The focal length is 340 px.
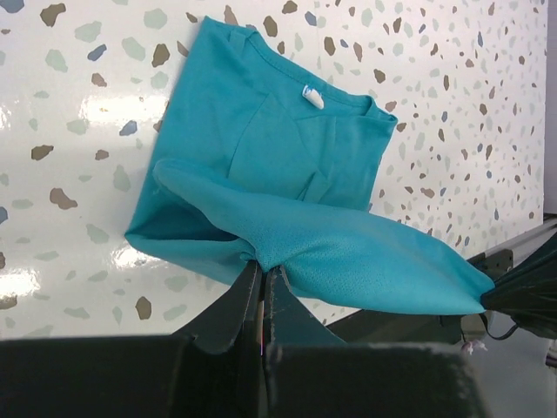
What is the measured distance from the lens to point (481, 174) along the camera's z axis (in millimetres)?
528

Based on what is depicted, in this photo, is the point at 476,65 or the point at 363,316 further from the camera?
the point at 476,65

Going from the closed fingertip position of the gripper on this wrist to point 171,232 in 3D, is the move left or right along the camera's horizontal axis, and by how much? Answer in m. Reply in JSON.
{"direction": "left", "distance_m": 0.082}

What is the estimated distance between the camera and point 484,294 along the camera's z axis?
0.871 feet

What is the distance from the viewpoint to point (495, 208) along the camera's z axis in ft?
1.836

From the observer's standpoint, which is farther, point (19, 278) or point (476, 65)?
point (476, 65)

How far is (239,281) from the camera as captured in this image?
11.3 cm

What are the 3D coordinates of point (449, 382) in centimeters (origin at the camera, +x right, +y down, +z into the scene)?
(1.5, 1.6, 3.1)

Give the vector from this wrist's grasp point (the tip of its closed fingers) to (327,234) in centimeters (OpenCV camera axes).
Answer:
(2.7, -1.4, 0.2)

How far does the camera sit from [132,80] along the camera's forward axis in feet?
0.868

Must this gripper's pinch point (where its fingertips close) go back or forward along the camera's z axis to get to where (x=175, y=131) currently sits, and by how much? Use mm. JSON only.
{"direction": "forward", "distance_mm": 134}

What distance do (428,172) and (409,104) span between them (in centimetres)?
9.7

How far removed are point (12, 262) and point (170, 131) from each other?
0.484 feet

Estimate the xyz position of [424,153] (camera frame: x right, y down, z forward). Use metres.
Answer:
(0.188, -0.078, 0.452)

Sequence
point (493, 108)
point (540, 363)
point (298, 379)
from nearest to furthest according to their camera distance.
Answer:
point (298, 379) → point (493, 108) → point (540, 363)

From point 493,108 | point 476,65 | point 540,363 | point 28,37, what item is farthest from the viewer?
point 540,363

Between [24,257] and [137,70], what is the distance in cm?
16.2

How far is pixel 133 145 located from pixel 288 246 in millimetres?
192

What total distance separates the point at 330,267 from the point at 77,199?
0.209 meters

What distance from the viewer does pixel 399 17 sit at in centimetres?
40.4

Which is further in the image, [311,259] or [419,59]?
[419,59]

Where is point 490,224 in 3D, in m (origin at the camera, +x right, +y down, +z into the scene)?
(0.340, 0.020, 0.555)

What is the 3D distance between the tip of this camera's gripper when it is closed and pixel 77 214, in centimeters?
18.4

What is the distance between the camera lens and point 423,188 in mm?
459

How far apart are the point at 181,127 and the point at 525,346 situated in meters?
0.738

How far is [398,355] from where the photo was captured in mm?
32

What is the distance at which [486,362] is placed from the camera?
585 mm
